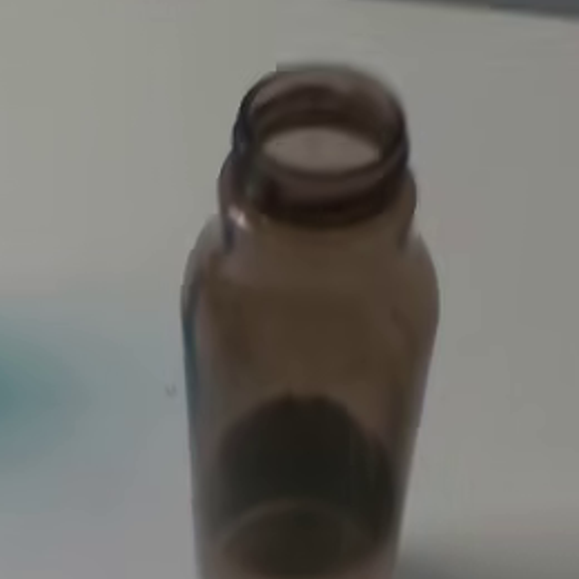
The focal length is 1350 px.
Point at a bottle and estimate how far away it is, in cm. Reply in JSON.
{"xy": [310, 281], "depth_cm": 30.9}
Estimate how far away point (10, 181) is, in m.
0.576
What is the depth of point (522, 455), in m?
0.503
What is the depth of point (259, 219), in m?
0.301
